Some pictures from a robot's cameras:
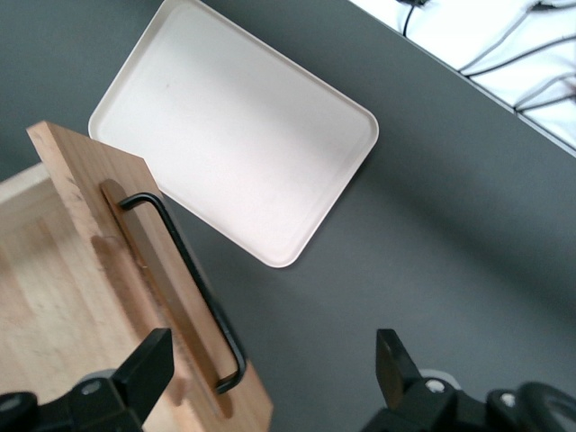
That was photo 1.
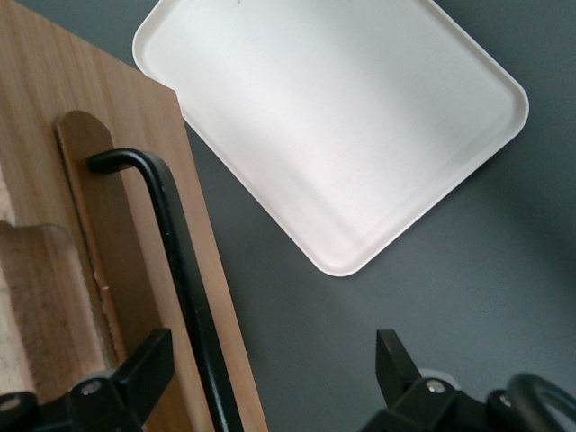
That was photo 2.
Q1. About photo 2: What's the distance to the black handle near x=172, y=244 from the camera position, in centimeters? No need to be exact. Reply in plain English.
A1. The black handle near x=172, y=244 has a depth from the camera of 13 centimeters.

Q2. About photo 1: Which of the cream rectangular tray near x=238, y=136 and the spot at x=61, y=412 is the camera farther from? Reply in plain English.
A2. For the cream rectangular tray near x=238, y=136 versus the spot at x=61, y=412, the deeper object is the cream rectangular tray near x=238, y=136.

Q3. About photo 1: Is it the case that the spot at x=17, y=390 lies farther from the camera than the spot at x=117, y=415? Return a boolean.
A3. True

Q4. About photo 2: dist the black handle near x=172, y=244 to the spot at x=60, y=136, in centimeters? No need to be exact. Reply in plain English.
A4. The vector from the black handle near x=172, y=244 to the spot at x=60, y=136 has a length of 6 centimeters.

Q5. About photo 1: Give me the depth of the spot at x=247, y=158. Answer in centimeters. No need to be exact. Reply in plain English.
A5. The distance between the camera and the spot at x=247, y=158 comes out to 53 centimeters.

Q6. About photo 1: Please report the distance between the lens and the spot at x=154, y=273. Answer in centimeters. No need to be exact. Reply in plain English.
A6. From the lens, the spot at x=154, y=273 is about 26 centimeters away.

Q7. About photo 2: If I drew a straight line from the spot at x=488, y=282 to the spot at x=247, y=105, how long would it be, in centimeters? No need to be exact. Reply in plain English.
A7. The spot at x=488, y=282 and the spot at x=247, y=105 sit about 33 centimeters from each other.

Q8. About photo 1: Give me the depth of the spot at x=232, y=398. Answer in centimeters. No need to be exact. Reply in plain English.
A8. The spot at x=232, y=398 appears at a camera distance of 29 centimeters.

